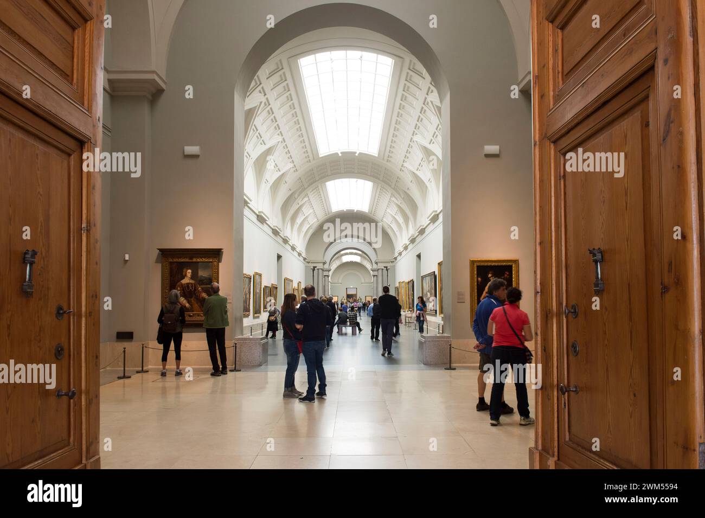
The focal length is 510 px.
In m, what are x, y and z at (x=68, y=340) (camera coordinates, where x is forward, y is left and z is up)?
(3.85, 2.13, -0.61)

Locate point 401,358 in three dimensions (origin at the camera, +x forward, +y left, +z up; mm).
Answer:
(13750, -1298, -2653)

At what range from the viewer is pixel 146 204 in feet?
39.6

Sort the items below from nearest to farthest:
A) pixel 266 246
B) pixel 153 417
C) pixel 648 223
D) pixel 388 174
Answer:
pixel 648 223 < pixel 153 417 < pixel 266 246 < pixel 388 174

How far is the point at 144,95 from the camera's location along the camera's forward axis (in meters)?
12.3

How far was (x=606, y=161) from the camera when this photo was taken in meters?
3.31

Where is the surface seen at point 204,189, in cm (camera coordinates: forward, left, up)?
(1235, 355, 167)

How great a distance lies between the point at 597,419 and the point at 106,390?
8267 millimetres

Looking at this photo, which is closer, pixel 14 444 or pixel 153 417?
pixel 14 444

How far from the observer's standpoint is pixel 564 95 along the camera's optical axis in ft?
12.7

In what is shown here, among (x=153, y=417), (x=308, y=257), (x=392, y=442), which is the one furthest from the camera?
(x=308, y=257)

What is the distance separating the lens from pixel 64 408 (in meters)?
3.78

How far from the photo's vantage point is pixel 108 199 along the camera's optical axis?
39.6 feet

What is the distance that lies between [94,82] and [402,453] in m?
4.39

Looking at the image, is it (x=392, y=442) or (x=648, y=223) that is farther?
(x=392, y=442)

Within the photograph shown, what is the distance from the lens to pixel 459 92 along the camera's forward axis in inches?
508

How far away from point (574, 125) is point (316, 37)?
14.0 m

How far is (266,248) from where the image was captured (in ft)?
76.5

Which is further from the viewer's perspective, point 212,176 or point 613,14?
point 212,176

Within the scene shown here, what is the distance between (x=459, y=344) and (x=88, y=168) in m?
9.87

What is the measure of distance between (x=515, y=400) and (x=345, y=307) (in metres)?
21.8

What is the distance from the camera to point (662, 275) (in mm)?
2570

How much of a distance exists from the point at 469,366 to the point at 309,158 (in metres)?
16.1
